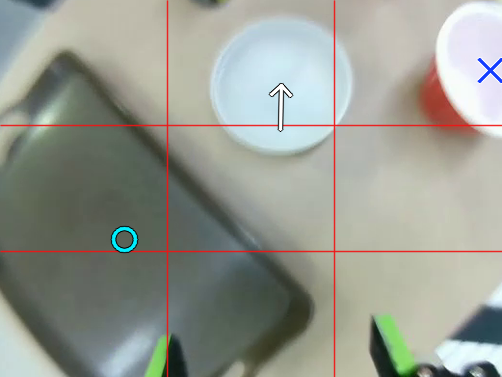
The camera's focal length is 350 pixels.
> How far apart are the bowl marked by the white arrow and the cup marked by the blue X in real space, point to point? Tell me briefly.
Looks like 6.9 inches.
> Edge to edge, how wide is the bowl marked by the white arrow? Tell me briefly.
I'd put it at 4.9 inches.
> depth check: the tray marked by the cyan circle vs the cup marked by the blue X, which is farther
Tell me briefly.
Farther: the tray
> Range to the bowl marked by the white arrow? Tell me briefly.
Its depth is about 11.5 inches.
